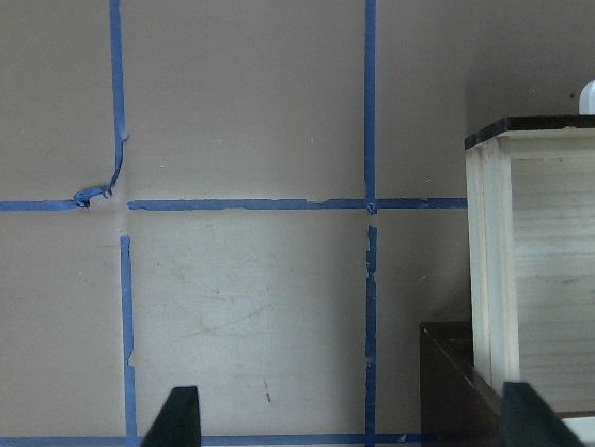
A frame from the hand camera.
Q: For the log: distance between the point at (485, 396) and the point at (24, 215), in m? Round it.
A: Roughly 0.43 metres in a straight line.
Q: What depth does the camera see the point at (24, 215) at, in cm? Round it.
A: The depth is 48 centimetres.
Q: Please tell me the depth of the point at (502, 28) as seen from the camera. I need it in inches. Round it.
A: It's about 18 inches away.
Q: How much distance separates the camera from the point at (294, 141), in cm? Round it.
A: 47 centimetres.
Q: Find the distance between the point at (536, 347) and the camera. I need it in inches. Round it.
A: It's about 15 inches away.
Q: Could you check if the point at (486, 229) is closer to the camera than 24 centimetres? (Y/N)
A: N
